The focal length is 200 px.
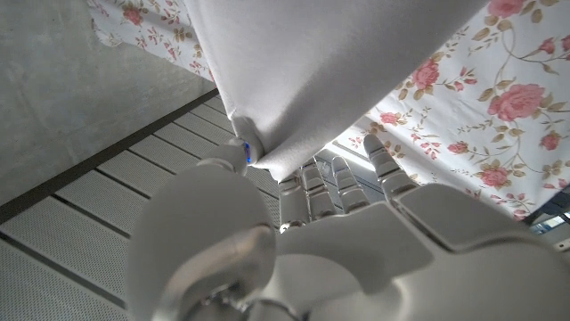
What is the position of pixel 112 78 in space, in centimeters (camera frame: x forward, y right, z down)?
(107.9, -91.6, -43.4)

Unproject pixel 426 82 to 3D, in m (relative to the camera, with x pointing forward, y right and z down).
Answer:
(0.485, 0.356, -0.187)

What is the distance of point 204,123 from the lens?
166.5 cm

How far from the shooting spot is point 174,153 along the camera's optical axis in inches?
53.10

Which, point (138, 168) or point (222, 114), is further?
point (222, 114)

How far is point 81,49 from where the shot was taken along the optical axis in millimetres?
896

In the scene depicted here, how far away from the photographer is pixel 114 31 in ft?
2.462

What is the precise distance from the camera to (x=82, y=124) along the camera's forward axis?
102.8cm

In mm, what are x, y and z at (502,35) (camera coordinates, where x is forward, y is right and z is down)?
(408, 457, -246)

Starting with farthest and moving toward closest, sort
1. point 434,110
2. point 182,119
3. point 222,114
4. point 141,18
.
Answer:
point 222,114 → point 182,119 → point 141,18 → point 434,110

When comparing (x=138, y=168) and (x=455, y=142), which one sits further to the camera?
(x=138, y=168)

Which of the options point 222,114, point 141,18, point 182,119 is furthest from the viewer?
point 222,114

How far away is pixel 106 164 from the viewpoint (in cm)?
114.4

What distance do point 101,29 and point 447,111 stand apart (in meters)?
1.207

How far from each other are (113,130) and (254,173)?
886 millimetres

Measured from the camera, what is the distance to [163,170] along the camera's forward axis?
1.234m

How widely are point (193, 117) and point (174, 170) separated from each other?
0.592 metres

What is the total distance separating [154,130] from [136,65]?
1.353ft

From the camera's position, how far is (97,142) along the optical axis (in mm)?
1143

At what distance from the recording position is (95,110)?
1.063 meters

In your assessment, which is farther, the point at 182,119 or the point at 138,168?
the point at 182,119

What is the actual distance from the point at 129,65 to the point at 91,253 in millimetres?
921

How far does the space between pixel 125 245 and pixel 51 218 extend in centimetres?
33.5
